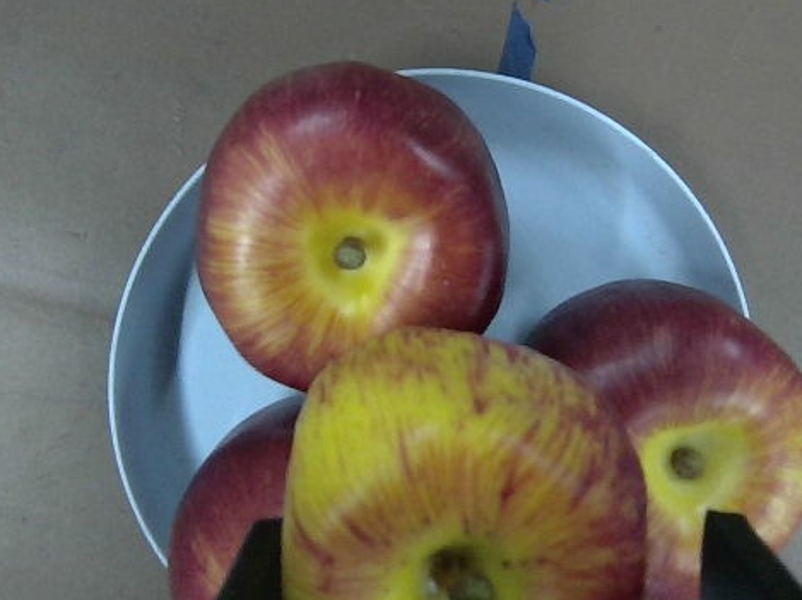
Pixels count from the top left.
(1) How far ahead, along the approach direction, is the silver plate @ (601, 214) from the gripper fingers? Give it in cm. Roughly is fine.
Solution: Around 8 cm
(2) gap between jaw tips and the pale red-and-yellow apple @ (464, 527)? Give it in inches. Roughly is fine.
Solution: Around 2 in
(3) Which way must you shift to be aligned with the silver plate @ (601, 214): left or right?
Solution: Right
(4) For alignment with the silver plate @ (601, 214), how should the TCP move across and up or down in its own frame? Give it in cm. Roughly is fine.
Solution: Right 4 cm; up 6 cm
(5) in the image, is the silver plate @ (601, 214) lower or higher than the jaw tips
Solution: Higher
